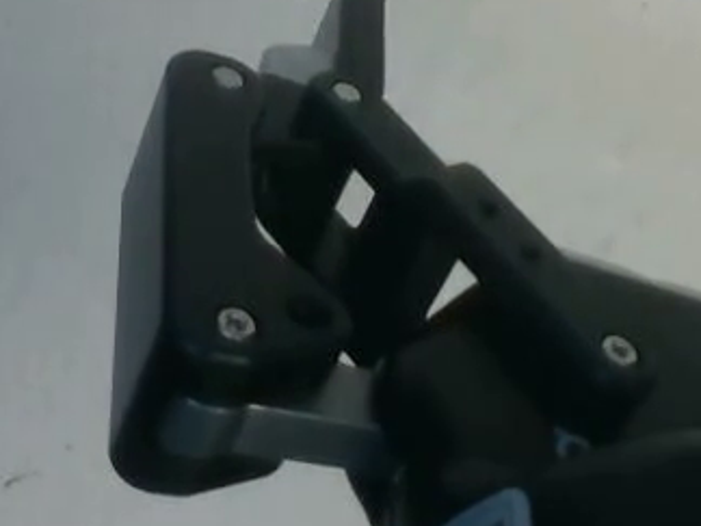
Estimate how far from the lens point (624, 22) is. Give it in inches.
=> 16.2 in.
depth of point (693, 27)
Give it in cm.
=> 41.4 cm.
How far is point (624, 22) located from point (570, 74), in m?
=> 0.024 m.
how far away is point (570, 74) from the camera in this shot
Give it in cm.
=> 42.1 cm.
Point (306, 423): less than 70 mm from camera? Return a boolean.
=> False
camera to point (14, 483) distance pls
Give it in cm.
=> 51.9 cm.
